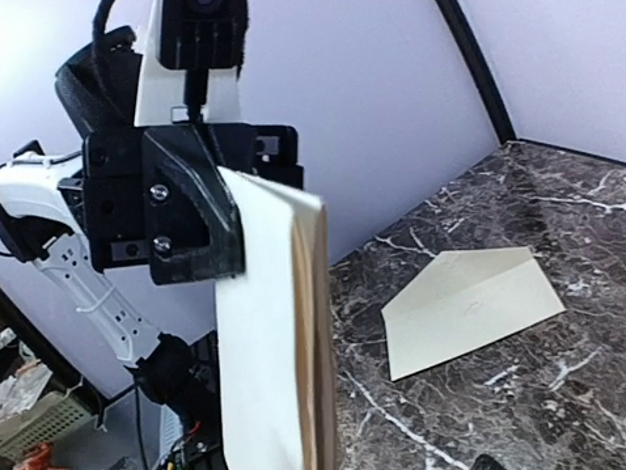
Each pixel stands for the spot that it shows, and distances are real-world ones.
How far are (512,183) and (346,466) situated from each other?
0.527 metres

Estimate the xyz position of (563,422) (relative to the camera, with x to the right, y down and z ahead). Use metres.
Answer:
(0.232, 0.168, 0.343)

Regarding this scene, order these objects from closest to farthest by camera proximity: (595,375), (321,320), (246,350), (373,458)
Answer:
(321,320) → (246,350) → (595,375) → (373,458)

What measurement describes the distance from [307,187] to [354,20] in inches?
12.49

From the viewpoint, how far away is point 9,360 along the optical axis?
1.098 meters

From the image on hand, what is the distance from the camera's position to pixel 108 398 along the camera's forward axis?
814mm

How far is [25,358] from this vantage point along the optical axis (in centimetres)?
108.1

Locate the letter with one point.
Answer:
(275,373)

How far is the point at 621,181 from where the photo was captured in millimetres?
553

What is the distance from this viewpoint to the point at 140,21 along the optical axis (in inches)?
25.25

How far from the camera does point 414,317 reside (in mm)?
577

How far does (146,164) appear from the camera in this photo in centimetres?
17.0

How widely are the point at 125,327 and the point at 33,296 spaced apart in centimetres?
33.7

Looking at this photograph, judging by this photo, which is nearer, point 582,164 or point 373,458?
point 373,458

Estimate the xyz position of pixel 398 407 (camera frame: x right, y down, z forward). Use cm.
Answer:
(9.6, 19.1, 46.8)

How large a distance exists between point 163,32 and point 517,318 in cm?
46.7

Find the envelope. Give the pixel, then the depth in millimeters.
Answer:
(472, 308), 532 millimeters

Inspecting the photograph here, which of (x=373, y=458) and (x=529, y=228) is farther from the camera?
(x=529, y=228)

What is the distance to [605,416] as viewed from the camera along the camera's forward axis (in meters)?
0.320
